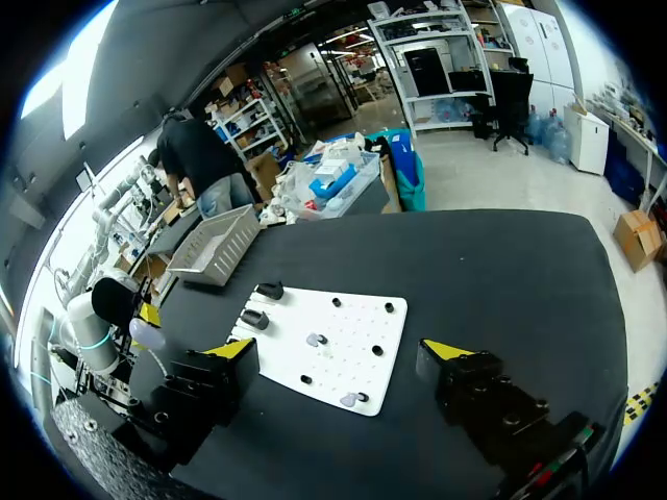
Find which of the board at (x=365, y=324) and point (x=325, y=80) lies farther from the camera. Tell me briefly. Point (x=325, y=80) is farther.
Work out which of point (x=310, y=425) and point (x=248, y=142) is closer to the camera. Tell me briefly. That's point (x=310, y=425).
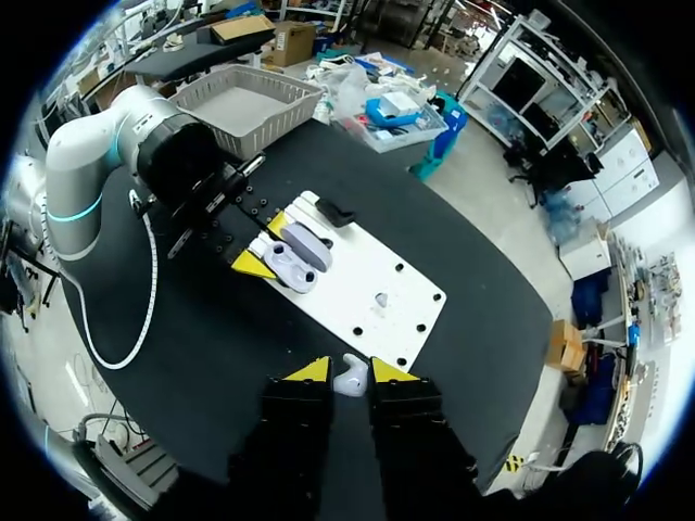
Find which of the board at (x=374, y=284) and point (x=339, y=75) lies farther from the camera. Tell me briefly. Point (x=339, y=75) is farther.
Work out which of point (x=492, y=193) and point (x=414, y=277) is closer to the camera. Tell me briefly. That's point (x=414, y=277).
